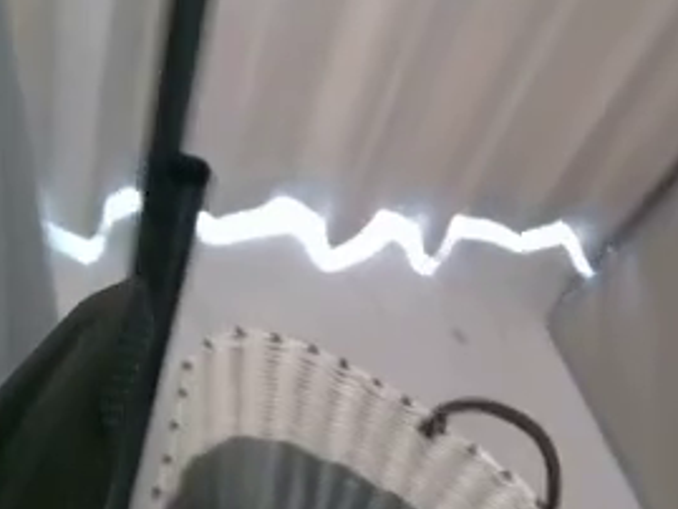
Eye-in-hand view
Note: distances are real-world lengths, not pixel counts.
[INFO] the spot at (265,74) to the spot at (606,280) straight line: 2.4 feet
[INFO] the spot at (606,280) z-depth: 4.9 feet
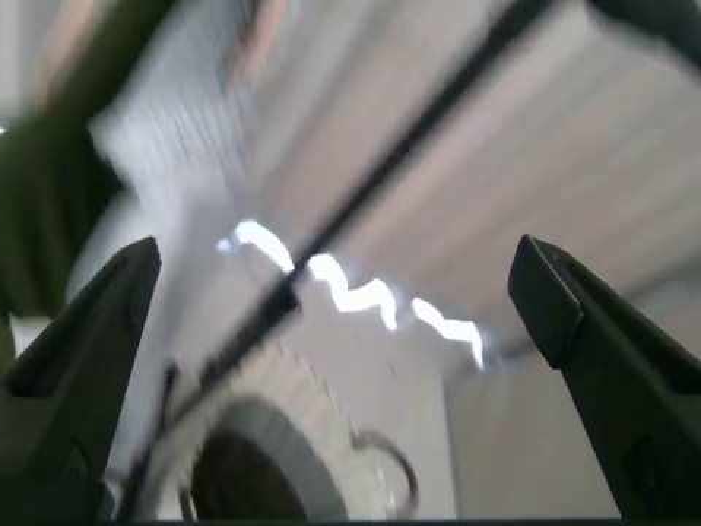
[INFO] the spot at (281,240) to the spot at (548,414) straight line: 2.9 feet
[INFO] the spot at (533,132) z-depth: 3.5 feet
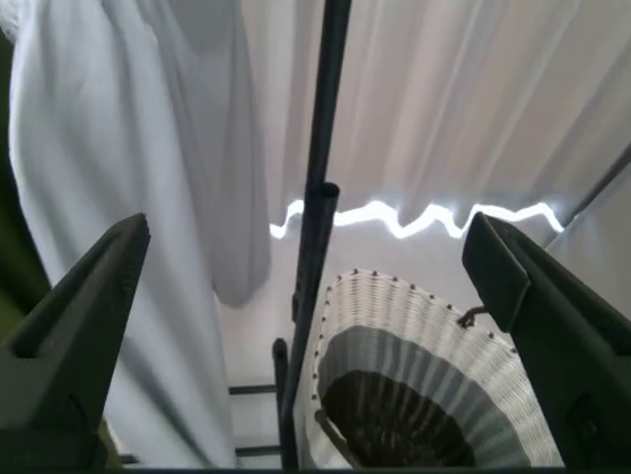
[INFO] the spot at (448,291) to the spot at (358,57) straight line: 2.5 feet
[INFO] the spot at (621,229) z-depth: 4.1 feet
